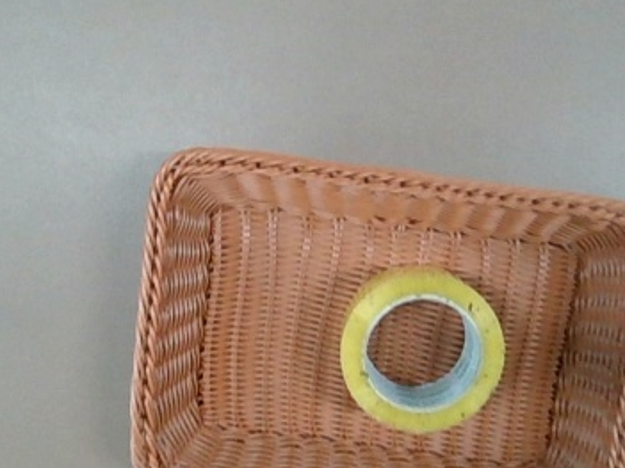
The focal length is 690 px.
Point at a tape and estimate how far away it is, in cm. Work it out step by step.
Location: (424, 408)
Opposite edges: (347, 313), (495, 387)
Span in pixels = √((495 − 347)² + (387 − 313)²) = 165 px
Physical span ≈ 11.5 cm
Distance from the camera = focal length × physical span / span in pixels = 690 × 11.5 / 165 = 48.1 cm
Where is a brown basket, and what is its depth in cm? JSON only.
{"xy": [262, 242], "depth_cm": 52.1}
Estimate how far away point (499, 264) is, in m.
0.519
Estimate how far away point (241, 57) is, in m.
0.507
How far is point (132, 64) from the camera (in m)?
0.509
